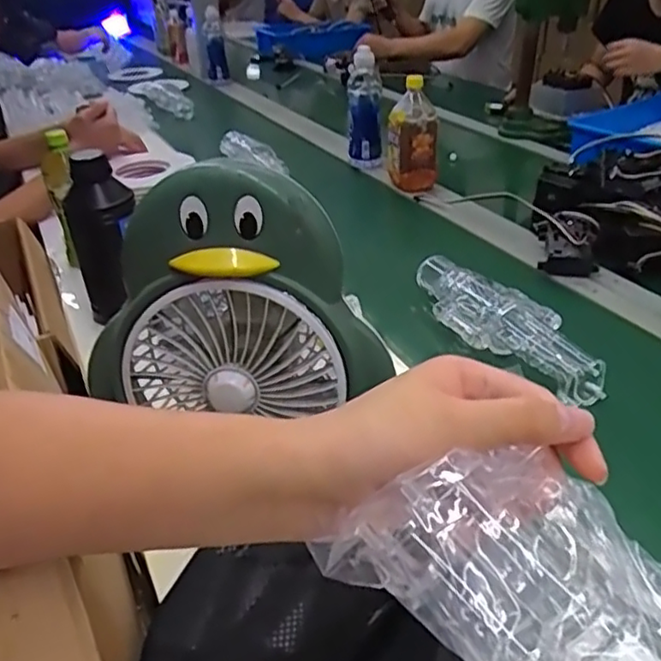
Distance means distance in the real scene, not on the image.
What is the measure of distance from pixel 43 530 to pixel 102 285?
781 mm

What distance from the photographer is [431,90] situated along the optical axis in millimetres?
2092

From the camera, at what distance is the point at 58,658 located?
304mm

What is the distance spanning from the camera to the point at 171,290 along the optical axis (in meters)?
0.49

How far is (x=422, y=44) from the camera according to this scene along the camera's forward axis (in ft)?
6.44

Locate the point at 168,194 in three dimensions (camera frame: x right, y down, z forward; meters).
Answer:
(-0.115, -0.096, 0.455)

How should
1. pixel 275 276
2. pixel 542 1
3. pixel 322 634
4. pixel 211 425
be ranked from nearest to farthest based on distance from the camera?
1. pixel 211 425
2. pixel 322 634
3. pixel 275 276
4. pixel 542 1

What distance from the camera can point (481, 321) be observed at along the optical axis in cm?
74.7

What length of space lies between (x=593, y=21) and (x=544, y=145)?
411 mm

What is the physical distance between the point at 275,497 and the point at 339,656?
229mm

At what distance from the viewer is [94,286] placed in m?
1.04

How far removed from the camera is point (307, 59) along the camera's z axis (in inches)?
85.73

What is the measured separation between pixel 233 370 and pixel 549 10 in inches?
45.25

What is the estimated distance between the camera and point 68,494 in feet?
0.91

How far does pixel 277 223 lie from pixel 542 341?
372 mm

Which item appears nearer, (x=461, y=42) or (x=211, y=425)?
(x=211, y=425)

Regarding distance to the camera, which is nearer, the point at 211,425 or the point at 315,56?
the point at 211,425

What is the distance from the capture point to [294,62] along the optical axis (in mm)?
2111

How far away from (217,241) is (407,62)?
5.580ft

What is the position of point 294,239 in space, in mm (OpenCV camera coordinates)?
(-27, -68, 481)

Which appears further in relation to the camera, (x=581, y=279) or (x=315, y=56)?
(x=315, y=56)

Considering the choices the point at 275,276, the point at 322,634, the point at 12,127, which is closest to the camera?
the point at 322,634

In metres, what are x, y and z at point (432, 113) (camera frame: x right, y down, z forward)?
(0.179, -0.381, 1.125)
